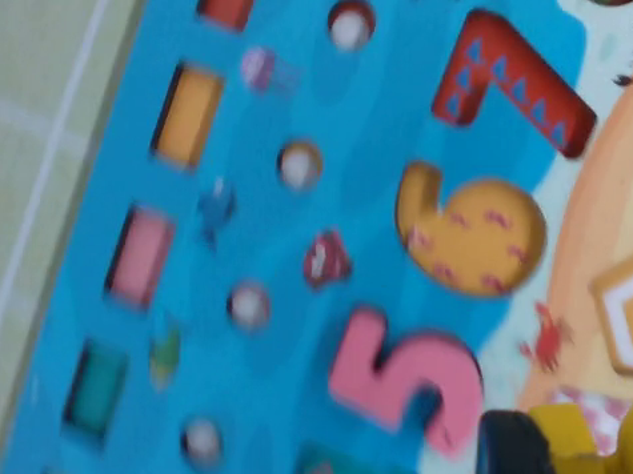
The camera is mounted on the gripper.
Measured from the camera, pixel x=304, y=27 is 21.1 centimeters away.
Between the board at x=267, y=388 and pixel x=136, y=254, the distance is 5.1 centimeters.
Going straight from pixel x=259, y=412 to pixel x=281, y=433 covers 0.8 centimeters.
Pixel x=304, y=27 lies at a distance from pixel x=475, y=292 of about 8.1 centimeters.
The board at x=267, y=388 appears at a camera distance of 21.8 centimeters.
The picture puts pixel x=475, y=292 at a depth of 20.4 centimeters.
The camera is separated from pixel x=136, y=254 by 22.5 centimeters.
